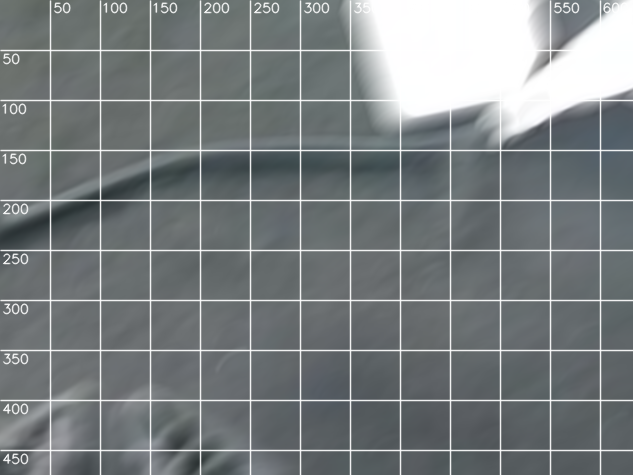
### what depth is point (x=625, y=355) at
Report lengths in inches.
Its depth is about 7.2 inches.

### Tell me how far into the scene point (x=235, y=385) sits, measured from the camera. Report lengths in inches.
Maybe 6.9 inches.

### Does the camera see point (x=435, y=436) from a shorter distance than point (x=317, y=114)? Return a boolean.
True

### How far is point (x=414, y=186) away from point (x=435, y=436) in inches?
About 2.0 inches, straight-line.

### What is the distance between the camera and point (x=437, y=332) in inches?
Point (x=437, y=332) sits about 7.1 inches away.

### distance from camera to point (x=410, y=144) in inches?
7.8 inches from the camera.

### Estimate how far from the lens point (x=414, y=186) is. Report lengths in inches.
Estimated at 7.6 inches.

